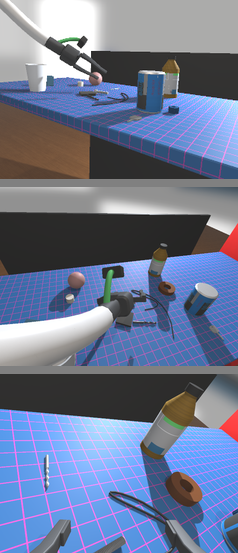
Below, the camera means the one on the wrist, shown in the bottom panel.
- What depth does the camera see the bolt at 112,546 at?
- The estimated depth of the bolt at 112,546 from the camera is 6.7 in.
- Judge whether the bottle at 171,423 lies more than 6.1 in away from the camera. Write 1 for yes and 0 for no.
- 1
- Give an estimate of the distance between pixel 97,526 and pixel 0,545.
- The segment joining pixel 97,526 and pixel 0,545 has a length of 3.9 in.
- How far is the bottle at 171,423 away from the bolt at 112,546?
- The vector from the bottle at 171,423 to the bolt at 112,546 has a length of 9.3 in.
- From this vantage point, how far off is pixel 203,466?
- In camera coordinates, pixel 203,466 has a depth of 16.6 in.
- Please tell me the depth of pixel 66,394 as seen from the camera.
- The range from the camera to pixel 66,394 is 20.8 in.
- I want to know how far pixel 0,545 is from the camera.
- Pixel 0,545 appears at a camera distance of 5.6 in.
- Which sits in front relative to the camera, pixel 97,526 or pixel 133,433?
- Of pixel 133,433 and pixel 97,526, the one nearer the lens is pixel 97,526.
